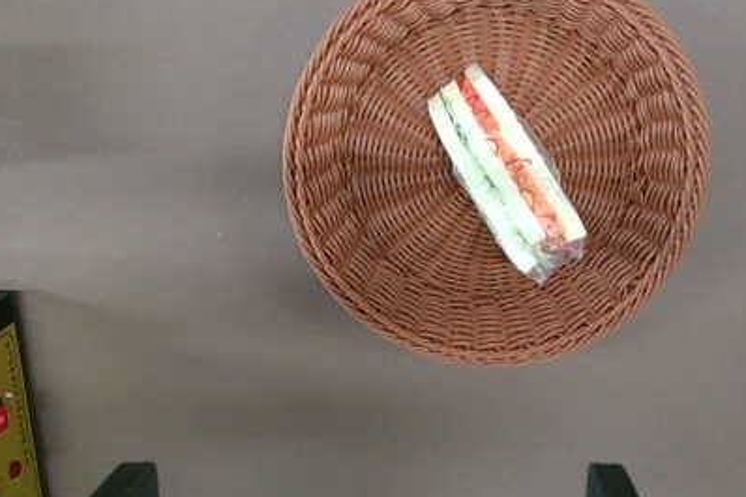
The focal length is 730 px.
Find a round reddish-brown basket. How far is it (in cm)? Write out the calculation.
Pixel: (351, 195)
Endpoints: (283, 156), (709, 156)
Size in the image = 709 - 283 = 426 px
Real size ≈ 29.1 cm
Depth = focal length · real size / size in the image = 730 · 29.1 / 426 = 49.9 cm
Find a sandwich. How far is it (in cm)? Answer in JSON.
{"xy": [507, 173], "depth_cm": 46.1}
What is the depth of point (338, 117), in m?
0.524
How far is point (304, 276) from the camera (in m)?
0.583
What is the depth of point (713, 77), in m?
0.534
